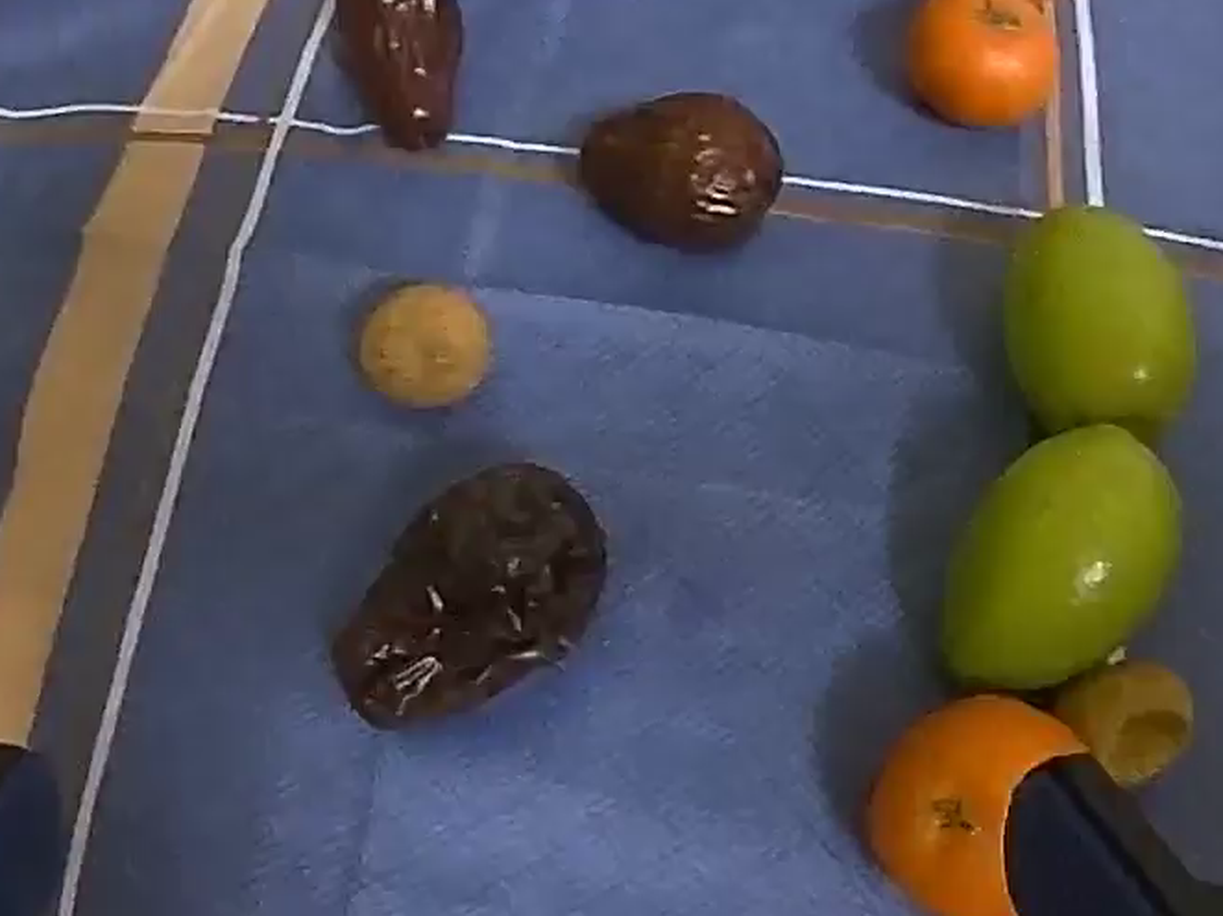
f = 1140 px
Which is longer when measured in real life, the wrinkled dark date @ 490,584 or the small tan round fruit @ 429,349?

the wrinkled dark date

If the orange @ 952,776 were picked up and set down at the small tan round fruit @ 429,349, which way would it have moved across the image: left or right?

left

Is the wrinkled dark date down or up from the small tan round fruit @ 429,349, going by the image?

down

